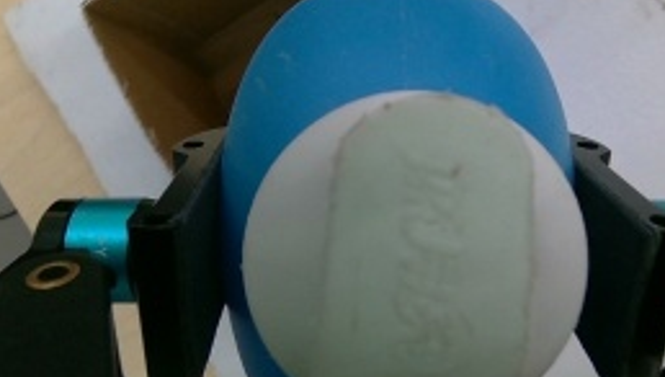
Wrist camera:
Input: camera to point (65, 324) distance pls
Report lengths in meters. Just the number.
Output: 0.062
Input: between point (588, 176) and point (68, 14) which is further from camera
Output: point (68, 14)
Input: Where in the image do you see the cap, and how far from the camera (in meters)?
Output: (413, 251), 0.062 metres
